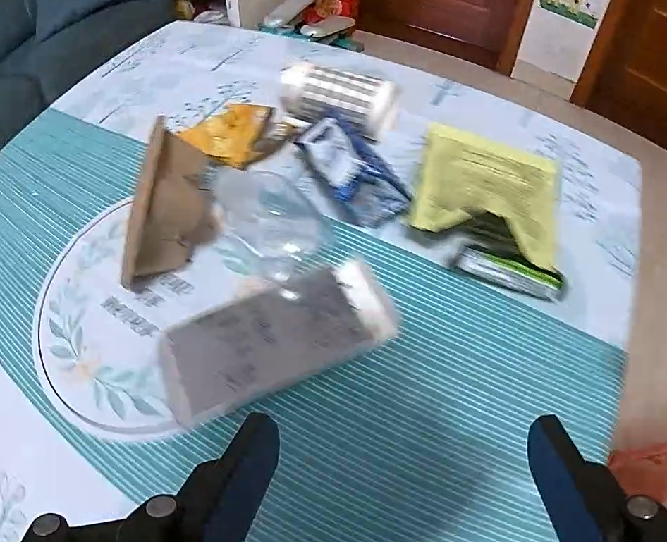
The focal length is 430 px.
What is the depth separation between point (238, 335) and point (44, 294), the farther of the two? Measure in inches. About 1.7 inches.
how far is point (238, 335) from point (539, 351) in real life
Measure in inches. About 7.7 inches.
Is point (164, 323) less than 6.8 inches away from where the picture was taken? No.
